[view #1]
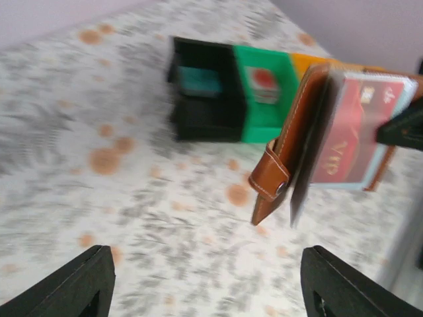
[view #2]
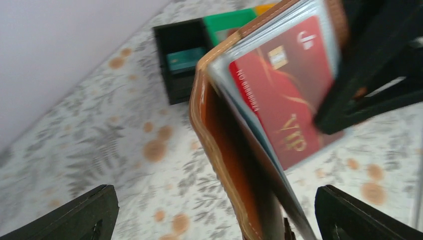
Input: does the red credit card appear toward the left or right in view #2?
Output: right
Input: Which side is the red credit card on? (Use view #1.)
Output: right
